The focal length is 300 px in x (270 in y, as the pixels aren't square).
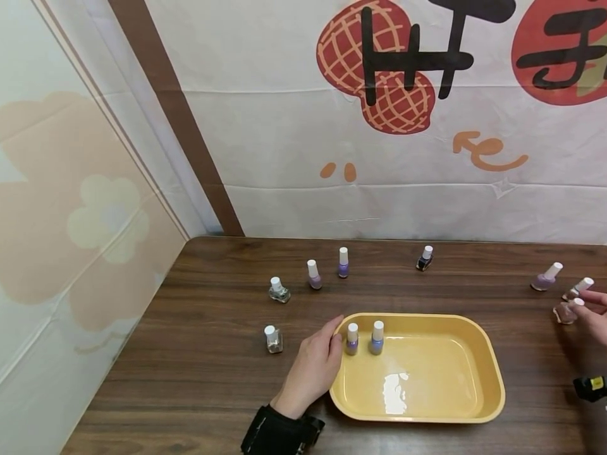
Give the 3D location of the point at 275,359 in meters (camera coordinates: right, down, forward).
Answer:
(-0.045, 0.248, 0.529)

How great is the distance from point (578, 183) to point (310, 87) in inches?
21.56

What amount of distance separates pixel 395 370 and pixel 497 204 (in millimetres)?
419

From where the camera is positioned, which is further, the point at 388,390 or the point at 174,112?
the point at 174,112

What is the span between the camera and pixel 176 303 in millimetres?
642

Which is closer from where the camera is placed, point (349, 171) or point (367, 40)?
point (367, 40)

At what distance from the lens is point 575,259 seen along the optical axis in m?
0.590

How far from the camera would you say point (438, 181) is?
564 mm

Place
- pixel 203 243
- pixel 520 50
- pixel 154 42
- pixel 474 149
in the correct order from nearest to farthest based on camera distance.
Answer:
pixel 520 50 < pixel 154 42 < pixel 474 149 < pixel 203 243

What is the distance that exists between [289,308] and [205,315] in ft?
0.515

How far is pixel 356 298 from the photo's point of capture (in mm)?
592

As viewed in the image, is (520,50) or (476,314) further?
(476,314)

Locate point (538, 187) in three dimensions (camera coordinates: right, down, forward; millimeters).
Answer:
(469, -90, 541)

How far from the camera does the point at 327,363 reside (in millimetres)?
412

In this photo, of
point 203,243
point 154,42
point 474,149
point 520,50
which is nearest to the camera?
point 520,50

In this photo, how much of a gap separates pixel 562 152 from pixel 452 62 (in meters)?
0.287

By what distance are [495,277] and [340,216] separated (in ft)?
1.181

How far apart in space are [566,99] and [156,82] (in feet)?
2.055

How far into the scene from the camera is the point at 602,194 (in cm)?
51.7

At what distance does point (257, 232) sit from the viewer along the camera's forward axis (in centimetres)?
73.5

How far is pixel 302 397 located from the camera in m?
0.379

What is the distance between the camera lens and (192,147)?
0.575 meters

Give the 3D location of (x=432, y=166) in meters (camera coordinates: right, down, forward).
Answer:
(0.241, -0.127, 0.539)
